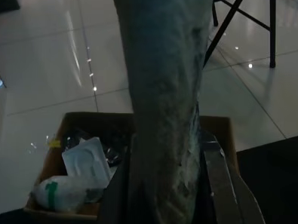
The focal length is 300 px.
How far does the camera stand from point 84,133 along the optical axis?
0.72m

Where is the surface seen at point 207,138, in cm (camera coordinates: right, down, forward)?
(1.6, 0.7, 8.4)

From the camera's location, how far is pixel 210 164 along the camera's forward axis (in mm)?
74

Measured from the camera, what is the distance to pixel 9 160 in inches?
34.48

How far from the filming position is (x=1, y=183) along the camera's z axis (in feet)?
2.71

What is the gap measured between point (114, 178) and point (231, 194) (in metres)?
0.03

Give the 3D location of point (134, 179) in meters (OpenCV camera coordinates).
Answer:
(-0.003, 0.015, 0.067)

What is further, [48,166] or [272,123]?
[272,123]

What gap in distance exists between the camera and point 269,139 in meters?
0.84

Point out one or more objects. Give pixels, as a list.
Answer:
- pale brush handle [163,76]

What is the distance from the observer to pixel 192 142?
63 millimetres

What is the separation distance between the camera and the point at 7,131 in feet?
3.10

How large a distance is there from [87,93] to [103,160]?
457 millimetres

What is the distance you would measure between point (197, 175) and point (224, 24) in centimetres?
87.5

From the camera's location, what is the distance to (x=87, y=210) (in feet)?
1.82

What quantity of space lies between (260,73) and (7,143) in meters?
0.85

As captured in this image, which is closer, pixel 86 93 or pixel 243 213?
pixel 243 213

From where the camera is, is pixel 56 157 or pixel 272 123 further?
pixel 272 123
